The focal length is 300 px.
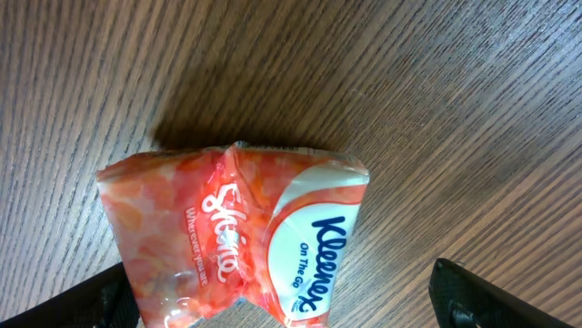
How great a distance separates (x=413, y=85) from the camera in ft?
0.304

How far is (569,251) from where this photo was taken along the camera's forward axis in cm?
12.6

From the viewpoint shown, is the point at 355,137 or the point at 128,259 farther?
the point at 355,137

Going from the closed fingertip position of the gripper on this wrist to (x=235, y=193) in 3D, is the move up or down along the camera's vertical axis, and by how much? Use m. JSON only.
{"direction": "up", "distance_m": 0.027}

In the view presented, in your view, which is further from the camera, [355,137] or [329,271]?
[355,137]

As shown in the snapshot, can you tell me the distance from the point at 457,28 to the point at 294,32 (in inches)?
1.88

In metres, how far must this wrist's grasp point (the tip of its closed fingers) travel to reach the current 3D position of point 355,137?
0.050

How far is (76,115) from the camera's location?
9.6cm

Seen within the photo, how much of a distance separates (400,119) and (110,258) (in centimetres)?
12.9

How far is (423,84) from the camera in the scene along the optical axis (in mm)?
92

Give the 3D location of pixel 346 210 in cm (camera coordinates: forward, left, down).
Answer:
(7.2, -1.4, 1.2)

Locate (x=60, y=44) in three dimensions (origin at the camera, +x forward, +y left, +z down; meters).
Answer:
(0.086, 0.067, -0.035)

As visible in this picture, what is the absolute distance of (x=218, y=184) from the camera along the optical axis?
0.260 feet

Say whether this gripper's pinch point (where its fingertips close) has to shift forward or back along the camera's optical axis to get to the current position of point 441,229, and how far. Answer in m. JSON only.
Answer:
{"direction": "forward", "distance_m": 0.025}

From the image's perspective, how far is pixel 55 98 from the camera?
93mm

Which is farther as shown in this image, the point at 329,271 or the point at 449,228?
the point at 449,228

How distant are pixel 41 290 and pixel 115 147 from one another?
8.9 centimetres

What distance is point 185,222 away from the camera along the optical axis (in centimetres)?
7.8

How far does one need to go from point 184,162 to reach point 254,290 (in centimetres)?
4.4

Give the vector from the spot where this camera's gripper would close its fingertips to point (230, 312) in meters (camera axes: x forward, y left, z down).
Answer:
(0.048, 0.028, 0.037)

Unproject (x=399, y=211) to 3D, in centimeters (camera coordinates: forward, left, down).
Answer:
(11.5, -4.4, 1.9)

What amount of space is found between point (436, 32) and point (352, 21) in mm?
25

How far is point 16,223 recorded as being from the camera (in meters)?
0.116

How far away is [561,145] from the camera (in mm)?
103
